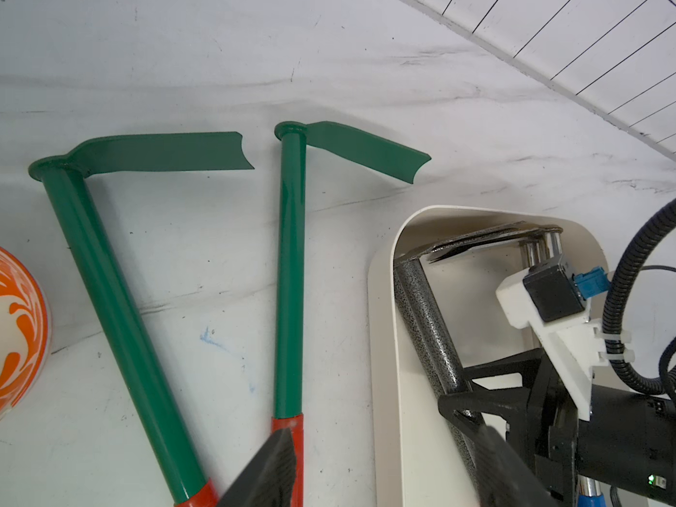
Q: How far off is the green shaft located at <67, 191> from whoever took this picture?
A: Around 8.5 in.
